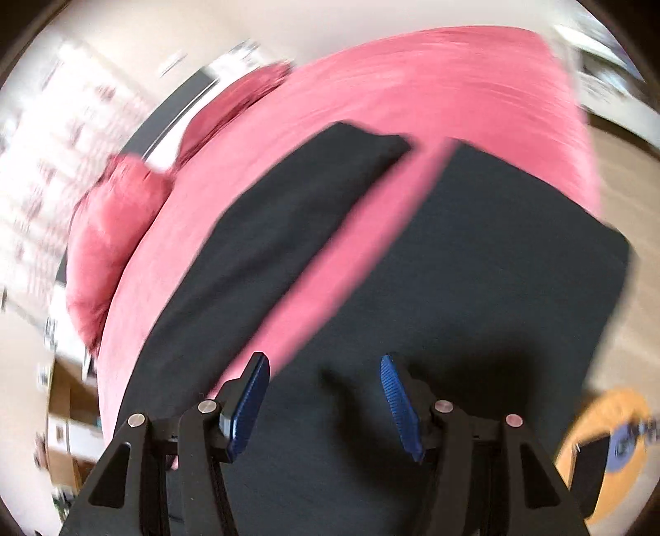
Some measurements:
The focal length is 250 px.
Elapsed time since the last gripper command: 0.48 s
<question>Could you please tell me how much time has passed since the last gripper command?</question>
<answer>It has been 0.48 s since the last gripper command.</answer>
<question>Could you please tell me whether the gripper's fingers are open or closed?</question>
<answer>They are open.</answer>
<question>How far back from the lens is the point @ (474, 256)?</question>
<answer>154mm</answer>
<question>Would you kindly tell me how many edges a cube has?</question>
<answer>A cube has twelve edges.</answer>
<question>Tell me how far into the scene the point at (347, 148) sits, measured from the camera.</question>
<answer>266mm</answer>
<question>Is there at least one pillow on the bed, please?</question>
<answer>Yes, there is.</answer>
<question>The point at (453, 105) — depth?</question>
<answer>238mm</answer>
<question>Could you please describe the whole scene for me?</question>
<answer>A two-fingered gripper with blue pads reaches over a bed covered in bright pink bedding. A dark garment with two long legs is spread out across the bed. Pink pillows, a pale patterned curtain and a light-coloured floor can be seen around it.</answer>
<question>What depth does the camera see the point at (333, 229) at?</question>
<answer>230mm</answer>
